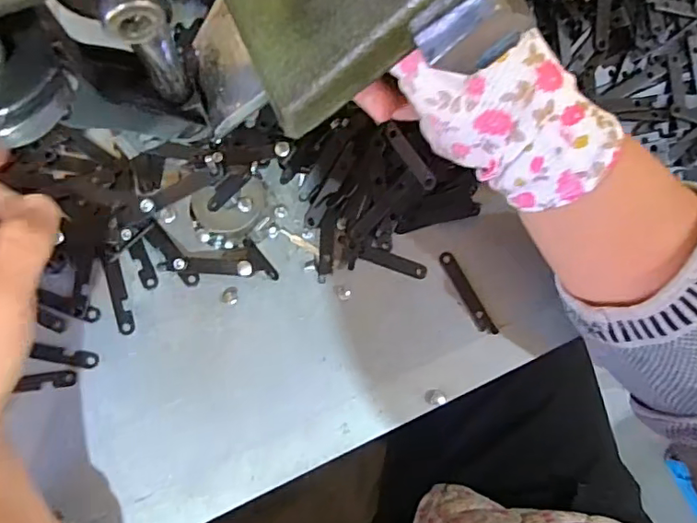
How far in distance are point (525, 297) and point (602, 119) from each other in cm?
11.7

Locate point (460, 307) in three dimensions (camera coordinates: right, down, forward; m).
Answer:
(0.065, 0.027, 0.314)

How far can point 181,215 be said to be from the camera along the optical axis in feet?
1.017

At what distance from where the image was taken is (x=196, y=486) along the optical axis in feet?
0.938

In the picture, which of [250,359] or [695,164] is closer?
[250,359]

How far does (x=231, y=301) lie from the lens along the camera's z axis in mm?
305

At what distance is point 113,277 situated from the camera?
0.989ft

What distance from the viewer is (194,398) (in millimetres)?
296

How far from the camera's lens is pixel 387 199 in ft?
1.015

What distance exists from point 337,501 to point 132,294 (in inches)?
14.74

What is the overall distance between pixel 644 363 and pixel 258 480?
0.677 feet

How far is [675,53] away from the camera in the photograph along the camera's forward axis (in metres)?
0.344

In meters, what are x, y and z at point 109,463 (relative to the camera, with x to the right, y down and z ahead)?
(-0.125, 0.106, 0.285)

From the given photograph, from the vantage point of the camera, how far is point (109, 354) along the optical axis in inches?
11.63

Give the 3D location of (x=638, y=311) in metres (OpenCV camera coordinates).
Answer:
(0.133, 0.023, 0.250)

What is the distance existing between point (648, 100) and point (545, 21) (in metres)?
0.081

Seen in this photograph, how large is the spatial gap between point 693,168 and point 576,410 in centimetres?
20.8

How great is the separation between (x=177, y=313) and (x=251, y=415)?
0.229 feet

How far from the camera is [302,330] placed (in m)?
0.305

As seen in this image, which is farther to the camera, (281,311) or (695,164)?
(695,164)

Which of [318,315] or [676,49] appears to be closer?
[318,315]

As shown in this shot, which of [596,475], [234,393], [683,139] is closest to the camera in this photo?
[234,393]

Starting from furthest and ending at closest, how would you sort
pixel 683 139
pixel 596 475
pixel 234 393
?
pixel 596 475, pixel 683 139, pixel 234 393
